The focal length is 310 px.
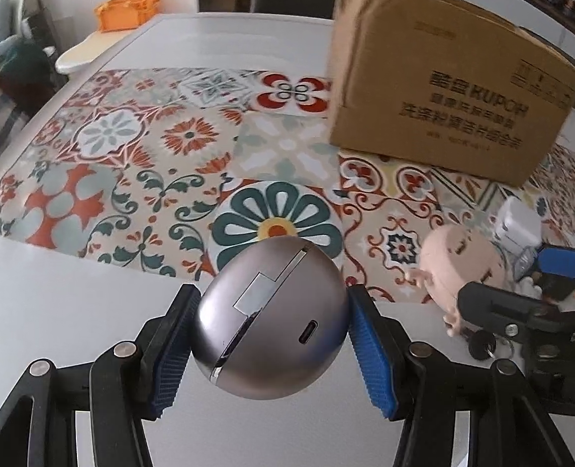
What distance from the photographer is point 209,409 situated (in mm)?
144

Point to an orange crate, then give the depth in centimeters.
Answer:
(127, 12), 100.1 centimeters

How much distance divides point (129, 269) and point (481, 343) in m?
0.241

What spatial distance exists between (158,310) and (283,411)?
0.093m

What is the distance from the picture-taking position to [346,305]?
0.348 feet

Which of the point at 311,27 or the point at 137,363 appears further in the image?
the point at 311,27

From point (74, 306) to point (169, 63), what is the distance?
13.54 inches

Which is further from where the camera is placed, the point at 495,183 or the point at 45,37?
the point at 45,37

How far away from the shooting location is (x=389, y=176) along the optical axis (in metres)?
0.259

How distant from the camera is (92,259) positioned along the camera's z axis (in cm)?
18.4

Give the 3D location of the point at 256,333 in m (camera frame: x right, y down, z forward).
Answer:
(-0.009, 0.031, 0.091)

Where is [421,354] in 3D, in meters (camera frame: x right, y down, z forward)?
(0.037, 0.034, 0.076)

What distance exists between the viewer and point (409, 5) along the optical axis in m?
0.153

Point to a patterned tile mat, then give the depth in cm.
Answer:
(155, 167), 23.8 cm

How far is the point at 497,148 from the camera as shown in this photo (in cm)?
23.6

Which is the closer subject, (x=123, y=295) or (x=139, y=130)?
(x=123, y=295)

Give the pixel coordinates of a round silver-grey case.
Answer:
(271,321)

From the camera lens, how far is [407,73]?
0.651ft

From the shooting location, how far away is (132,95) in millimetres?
304

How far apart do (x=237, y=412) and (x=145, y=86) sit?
0.355m
